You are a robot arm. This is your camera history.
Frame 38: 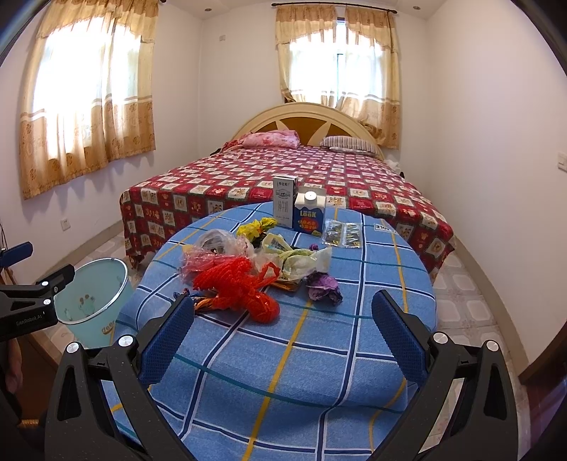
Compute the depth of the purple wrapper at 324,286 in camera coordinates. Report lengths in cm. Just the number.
32.3

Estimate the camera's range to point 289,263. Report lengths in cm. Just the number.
36.4

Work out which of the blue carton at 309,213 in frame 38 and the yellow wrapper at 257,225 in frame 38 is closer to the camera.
yellow wrapper

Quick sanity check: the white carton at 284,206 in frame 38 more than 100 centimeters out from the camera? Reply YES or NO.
NO

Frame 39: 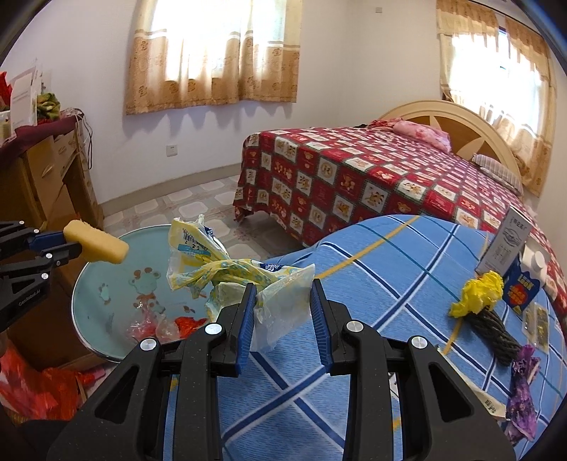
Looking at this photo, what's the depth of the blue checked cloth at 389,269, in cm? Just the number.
24.4

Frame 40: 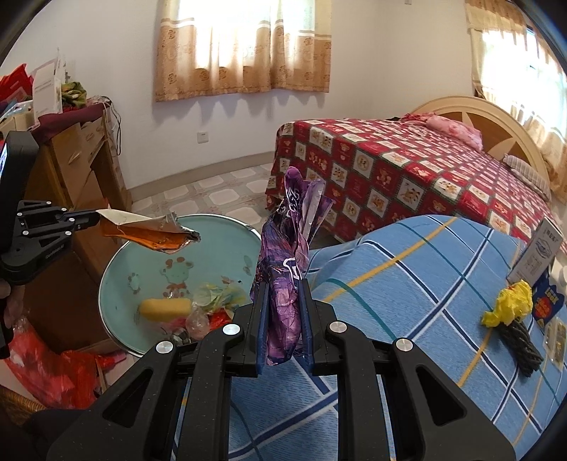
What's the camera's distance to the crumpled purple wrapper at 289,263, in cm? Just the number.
12.9

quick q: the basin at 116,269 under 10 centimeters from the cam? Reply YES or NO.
NO

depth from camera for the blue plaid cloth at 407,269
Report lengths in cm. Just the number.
21.9

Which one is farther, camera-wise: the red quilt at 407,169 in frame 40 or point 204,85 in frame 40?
point 204,85 in frame 40

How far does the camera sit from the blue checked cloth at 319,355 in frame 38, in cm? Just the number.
23.7

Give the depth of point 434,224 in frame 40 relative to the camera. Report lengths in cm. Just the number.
29.2

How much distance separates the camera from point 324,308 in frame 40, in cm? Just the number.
8.8

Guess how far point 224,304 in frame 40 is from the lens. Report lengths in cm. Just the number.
35.4

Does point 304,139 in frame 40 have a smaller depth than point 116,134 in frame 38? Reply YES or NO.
YES

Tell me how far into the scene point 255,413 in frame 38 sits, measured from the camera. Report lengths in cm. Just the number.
17.6

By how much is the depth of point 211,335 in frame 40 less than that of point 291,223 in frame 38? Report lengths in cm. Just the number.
49.5

